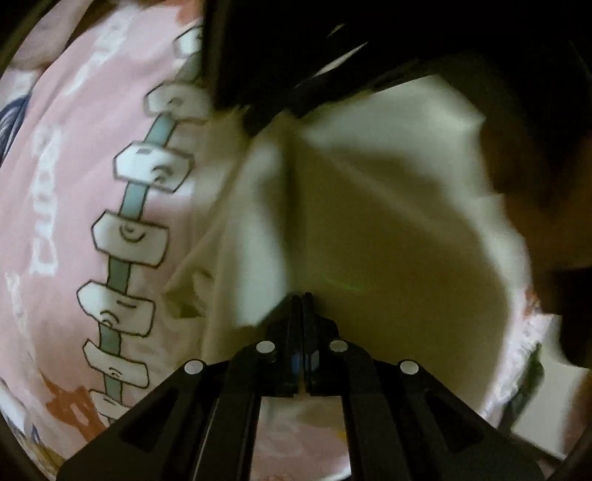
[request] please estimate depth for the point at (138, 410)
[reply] 1.6 inches.
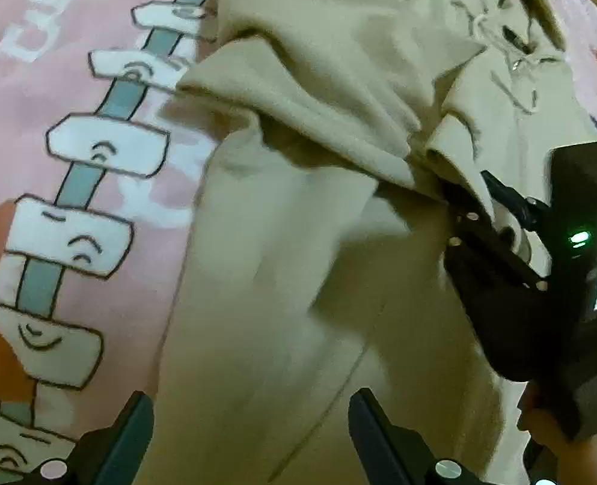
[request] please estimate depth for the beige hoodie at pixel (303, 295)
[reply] 8.0 inches.
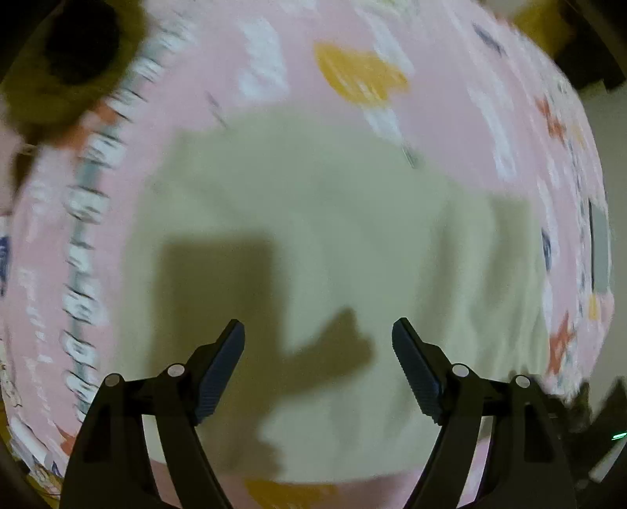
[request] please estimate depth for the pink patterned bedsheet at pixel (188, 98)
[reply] 7.9 inches.
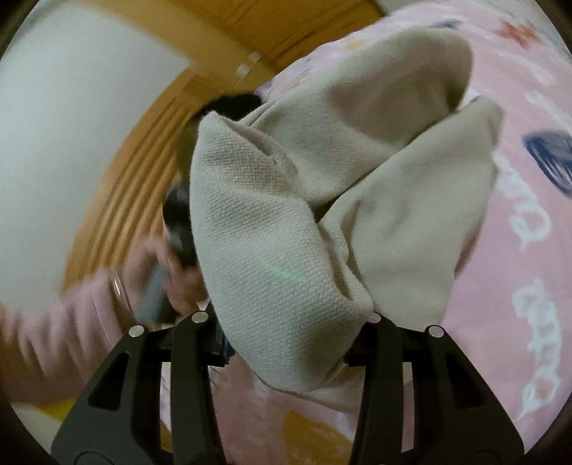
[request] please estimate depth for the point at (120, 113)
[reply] 33.5 inches.
